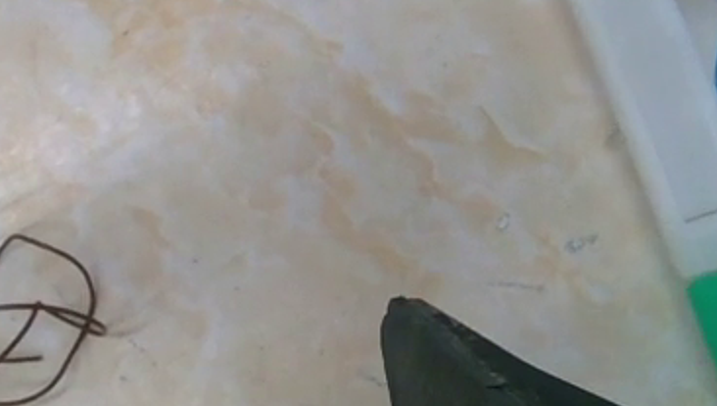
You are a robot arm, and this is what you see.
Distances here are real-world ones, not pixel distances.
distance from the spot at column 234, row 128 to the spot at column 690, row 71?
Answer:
Looks like 14.8 cm.
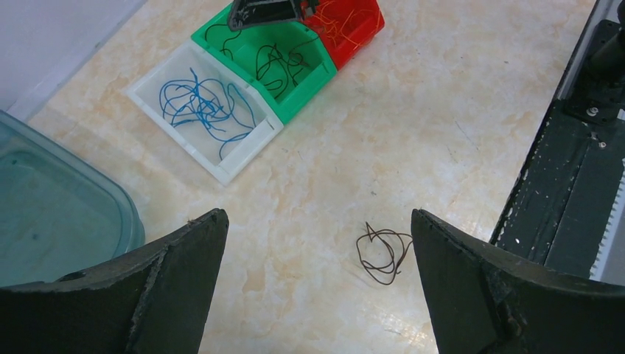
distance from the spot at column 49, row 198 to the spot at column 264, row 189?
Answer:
Looks like 32.2 cm.
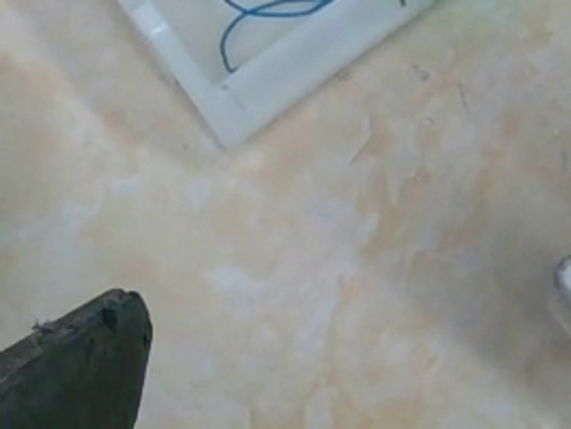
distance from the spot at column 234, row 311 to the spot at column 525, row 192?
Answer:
Looks like 14.7 cm.
